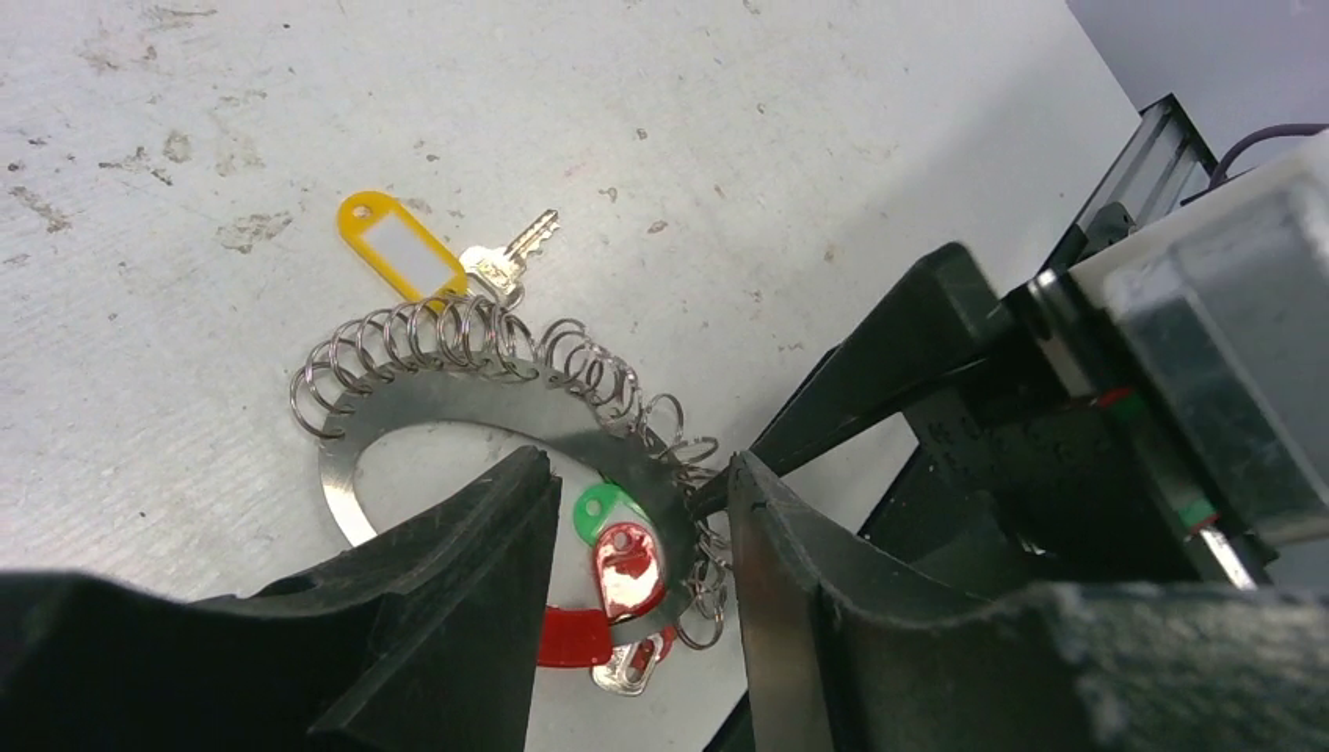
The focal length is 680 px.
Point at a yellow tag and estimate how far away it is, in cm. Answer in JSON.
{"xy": [389, 238], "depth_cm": 22.6}
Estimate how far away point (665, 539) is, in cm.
24.2
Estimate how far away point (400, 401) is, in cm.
21.4
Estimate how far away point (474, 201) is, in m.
0.246
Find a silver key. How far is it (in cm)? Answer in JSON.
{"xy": [491, 262], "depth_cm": 24.3}
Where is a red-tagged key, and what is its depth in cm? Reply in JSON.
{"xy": [624, 560], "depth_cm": 23.4}
